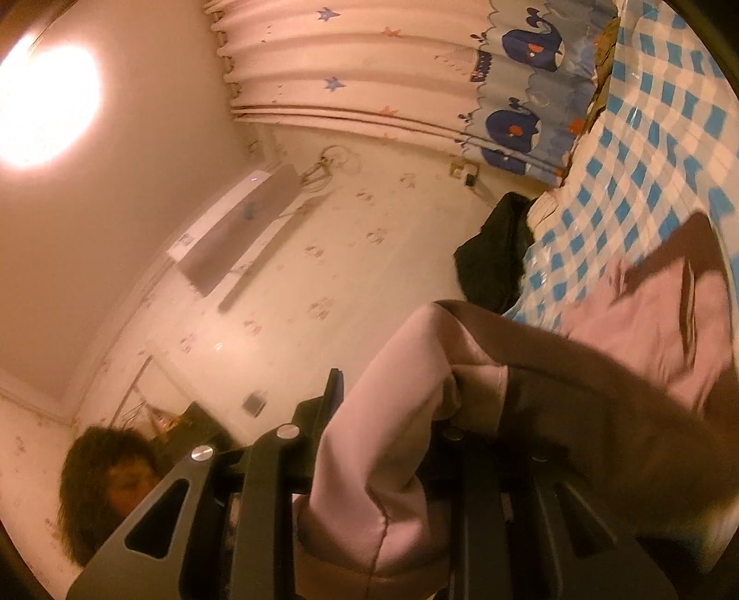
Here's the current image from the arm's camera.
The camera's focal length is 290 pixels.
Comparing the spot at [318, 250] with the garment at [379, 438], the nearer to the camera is the garment at [379, 438].
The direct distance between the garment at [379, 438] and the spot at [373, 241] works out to 1.50 metres.
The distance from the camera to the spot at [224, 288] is 1.40 metres.
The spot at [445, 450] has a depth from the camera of 0.08 metres.
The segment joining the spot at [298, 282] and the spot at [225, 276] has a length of 0.44 metres.
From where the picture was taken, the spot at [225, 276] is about 1.42 metres away.
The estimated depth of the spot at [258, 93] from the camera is 1.33 metres.
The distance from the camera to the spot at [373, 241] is 1.51 metres.
